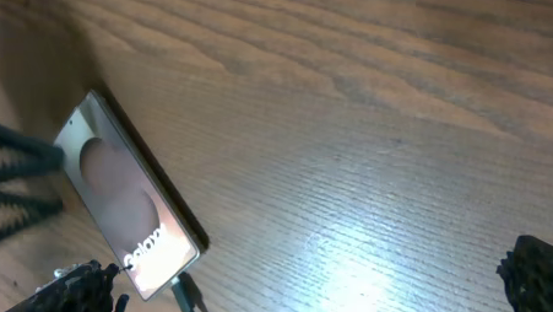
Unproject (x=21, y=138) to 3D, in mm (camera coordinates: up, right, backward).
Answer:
(13, -179, -286)

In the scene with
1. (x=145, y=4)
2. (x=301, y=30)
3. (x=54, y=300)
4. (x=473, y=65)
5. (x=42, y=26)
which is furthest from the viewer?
(x=42, y=26)

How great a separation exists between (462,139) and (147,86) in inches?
9.07

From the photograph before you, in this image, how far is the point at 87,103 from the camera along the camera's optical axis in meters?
0.329

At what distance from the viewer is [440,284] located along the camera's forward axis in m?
0.229

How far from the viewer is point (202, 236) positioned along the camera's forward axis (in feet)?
0.992

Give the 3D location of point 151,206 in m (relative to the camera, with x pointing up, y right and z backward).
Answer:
(-0.038, -0.095, -0.309)

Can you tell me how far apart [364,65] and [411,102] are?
3.6cm

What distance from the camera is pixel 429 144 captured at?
22.5 cm

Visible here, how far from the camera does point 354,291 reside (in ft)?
0.829

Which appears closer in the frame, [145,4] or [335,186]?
[335,186]

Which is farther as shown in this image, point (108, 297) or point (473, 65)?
point (473, 65)

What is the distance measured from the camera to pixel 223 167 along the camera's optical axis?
0.289 metres

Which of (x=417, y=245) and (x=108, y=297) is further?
(x=417, y=245)

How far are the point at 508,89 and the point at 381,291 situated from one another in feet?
0.454

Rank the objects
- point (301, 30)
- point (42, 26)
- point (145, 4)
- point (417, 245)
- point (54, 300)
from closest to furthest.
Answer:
point (54, 300) < point (417, 245) < point (301, 30) < point (145, 4) < point (42, 26)

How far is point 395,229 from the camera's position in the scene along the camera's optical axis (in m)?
0.238

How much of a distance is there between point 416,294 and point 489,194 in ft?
0.239

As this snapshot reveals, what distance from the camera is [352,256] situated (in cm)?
25.1

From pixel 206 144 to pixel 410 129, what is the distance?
0.473ft

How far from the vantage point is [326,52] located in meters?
0.248

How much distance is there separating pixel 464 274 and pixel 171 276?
0.204m

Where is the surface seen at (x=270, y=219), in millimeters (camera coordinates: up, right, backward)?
(-43, -4, -275)
